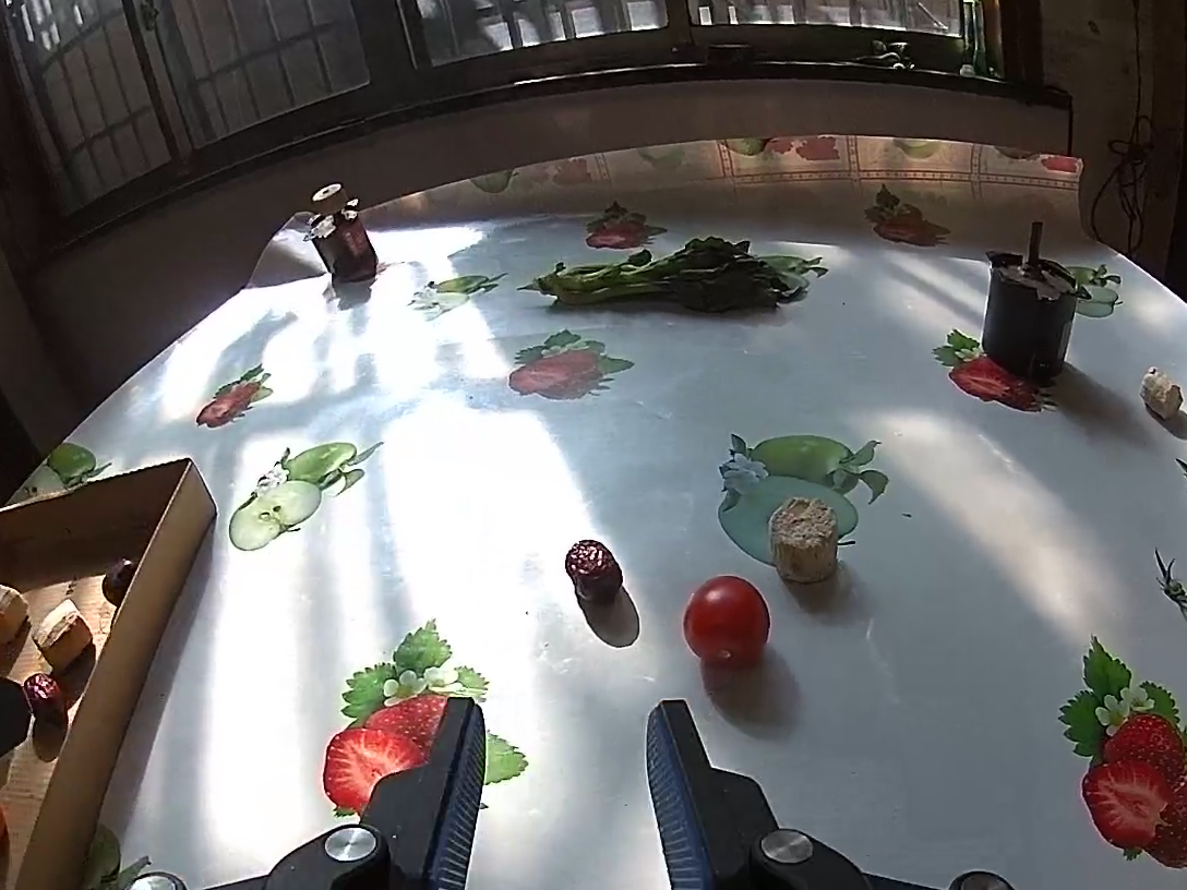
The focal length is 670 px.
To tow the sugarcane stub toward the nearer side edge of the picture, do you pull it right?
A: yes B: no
A: yes

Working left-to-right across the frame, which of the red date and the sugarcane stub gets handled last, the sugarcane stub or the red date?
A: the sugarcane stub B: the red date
A: the sugarcane stub

